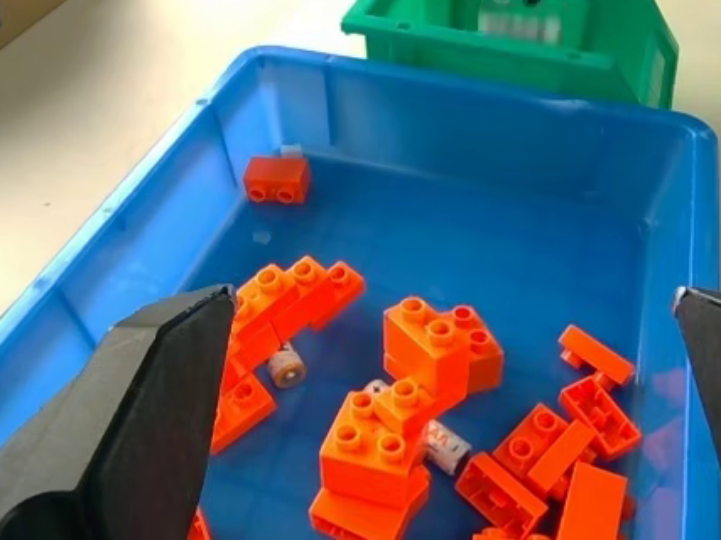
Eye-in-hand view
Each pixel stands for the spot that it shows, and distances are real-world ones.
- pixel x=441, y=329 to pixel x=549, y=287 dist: 9.4 cm
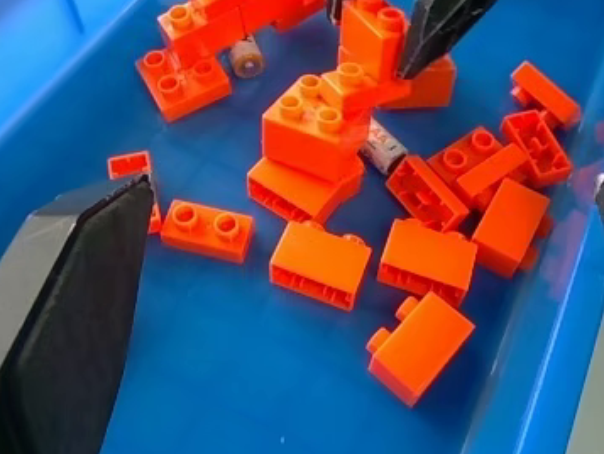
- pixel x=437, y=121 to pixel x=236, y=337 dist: 11.7 cm
